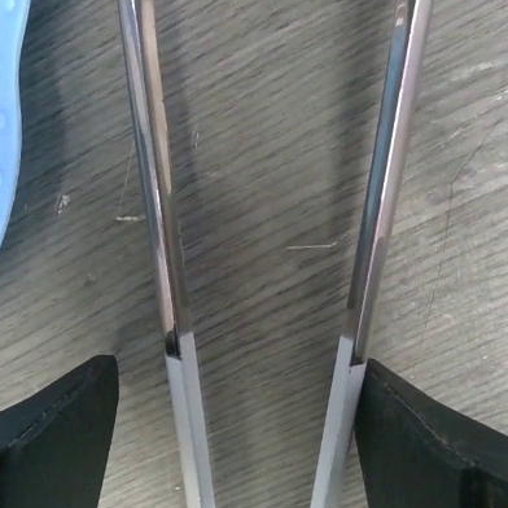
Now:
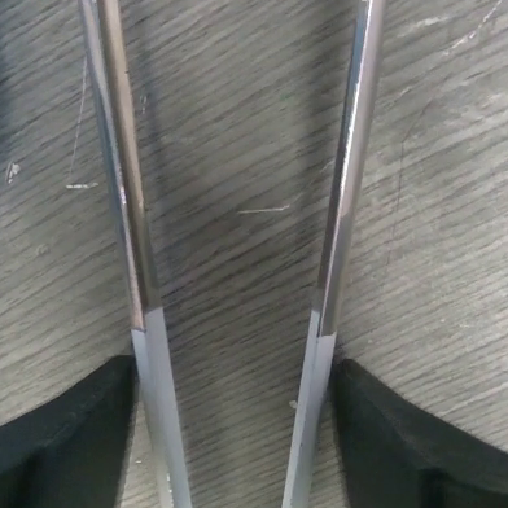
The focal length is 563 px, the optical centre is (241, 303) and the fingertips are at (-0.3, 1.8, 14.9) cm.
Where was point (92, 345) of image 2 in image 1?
[136, 373]
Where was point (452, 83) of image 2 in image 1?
[503, 127]
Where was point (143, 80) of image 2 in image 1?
[197, 116]
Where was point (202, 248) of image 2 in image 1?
[250, 281]
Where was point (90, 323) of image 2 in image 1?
[134, 352]
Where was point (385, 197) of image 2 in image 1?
[433, 237]
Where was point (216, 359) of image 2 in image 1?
[259, 390]
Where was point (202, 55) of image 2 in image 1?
[258, 92]
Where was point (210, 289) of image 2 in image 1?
[255, 322]
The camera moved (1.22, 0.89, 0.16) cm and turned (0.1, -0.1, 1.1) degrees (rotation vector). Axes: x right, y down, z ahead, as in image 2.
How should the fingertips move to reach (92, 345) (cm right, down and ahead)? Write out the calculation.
Match in image 1: (136, 373)
Lens distortion: small
Without the rotation = (136, 373) rotated by (-0.1, 0.1, -1.1) degrees = (138, 376)
Shift in x = 138 − 92 = 46 px
Pixels from centre = 138 − 241 = -103 px
Depth = (focal length × move right − pixels from centre × move ahead) ÷ shift = (563 × 1.22 − (-103) × 0.16) ÷ 46 = (686.86 − (-16.48)) ÷ 46 = 703.34 ÷ 46 = 15.3 cm
Right of the camera = (x − centre x) × depth ÷ focal length = (92 − 241) × 15.3 ÷ 563 = -4.0 cm
Down from the camera = (y − centre y) × depth ÷ focal length = (345 − 303) × 15.3 ÷ 563 = 1.1 cm
Offset = (right, down, depth) − fingertips = (-4.0, 1.1, 15.3) − (-0.3, 1.8, 14.9) = (-3.7, -0.7, 0.4) cm
If I closed now, would that point be between the fingertips? maybe
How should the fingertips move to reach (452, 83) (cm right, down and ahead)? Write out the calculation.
Match in image 1: (503, 127)
Lens distortion: small
Without the rotation = (503, 127) rotated by (-0.1, 0.1, -1.1) degrees = (501, 123)
Shift in x = 501 − 452 = 49 px
Pixels from centre = 501 − 241 = 260 px
Depth = (focal length × move right − pixels from centre × move ahead) ÷ shift = (563 × 1.22 − 260 × 0.16) ÷ 49 = (686.86 − 41.6) ÷ 49 = 645.26 ÷ 49 = 13.2 cm
Right of the camera = (x − centre x) × depth ÷ focal length = (452 − 241) × 13.2 ÷ 563 = 4.9 cm
Down from the camera = (y − centre y) × depth ÷ focal length = (83 − 303) × 13.2 ÷ 563 = -5.2 cm
Offset = (right, down, depth) − fingertips = (4.9, -5.2, 13.2) − (-0.3, 1.8, 14.9) = (5.2, -7.0, -1.7) cm
If I closed now, would that point be between the fingertips? no
